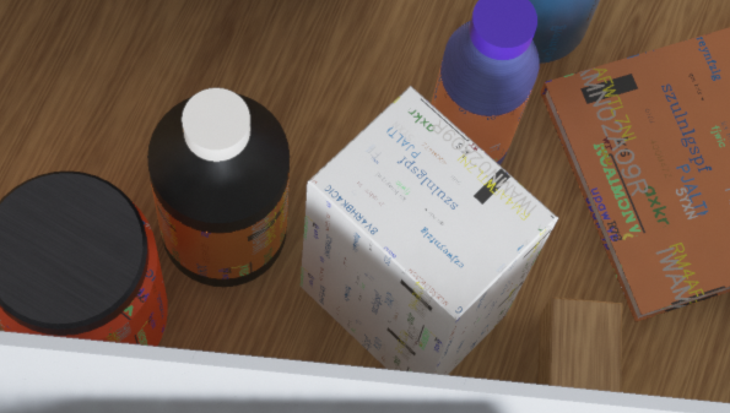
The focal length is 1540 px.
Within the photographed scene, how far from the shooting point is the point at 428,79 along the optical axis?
2.820ft

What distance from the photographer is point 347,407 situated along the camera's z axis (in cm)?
67.2

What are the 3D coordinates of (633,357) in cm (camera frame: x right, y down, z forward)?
(14.1, 7.9, 81.2)

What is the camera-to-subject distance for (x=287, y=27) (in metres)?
0.865

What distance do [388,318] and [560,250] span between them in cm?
14.1

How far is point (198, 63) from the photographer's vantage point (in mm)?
854

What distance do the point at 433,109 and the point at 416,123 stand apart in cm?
1.0

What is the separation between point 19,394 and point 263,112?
0.173 metres

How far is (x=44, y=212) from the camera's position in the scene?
2.309 ft

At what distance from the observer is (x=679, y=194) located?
82.9 centimetres

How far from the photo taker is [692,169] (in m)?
0.834

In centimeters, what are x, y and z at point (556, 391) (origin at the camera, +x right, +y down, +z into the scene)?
(7.8, 7.5, 62.8)

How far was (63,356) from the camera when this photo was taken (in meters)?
0.628

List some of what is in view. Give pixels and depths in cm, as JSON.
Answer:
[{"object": "bottle", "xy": [221, 186], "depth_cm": 70.4}, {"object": "box", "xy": [418, 239], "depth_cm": 66.1}, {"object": "jar", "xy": [73, 262], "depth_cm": 69.6}]
